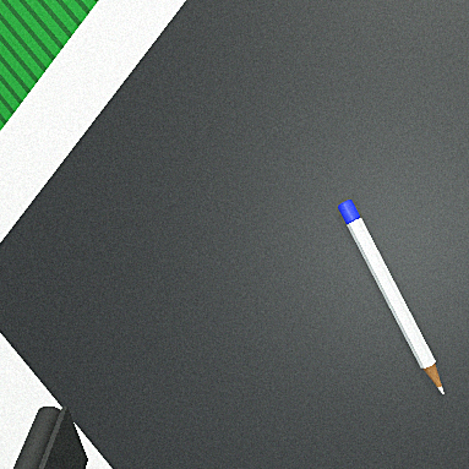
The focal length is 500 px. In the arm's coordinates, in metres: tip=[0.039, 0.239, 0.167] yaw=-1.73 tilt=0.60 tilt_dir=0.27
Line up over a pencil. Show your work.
Pencil: pixel (390, 290)
Spot straight below the gripper: (379, 287)
Gap right in the image ≈ 0.007 m
Gap up in the image ≈ -0.002 m
Image right, in the arm's axes = (cos(yaw), sin(yaw)) = (cos(-1.73), sin(-1.73)) = (-0.159, -0.987)
Image up, in the arm's axes = (-sin(yaw), cos(yaw)) = (0.987, -0.159)
Move = gap right × image right + gap up × image up = 0.007 × (-0.159, -0.987) + (-0.002) × (0.987, -0.159) = (-0.003, -0.007) m
Goal = tip + move = (0.039, 0.239) + (-0.003, -0.007) = (0.036, 0.232) m
Distance to move = √((-0.003)² + (-0.007)²) = 0.008 m
Lined up already (within 0.02 m)? 0.008 < 0.02, so yes
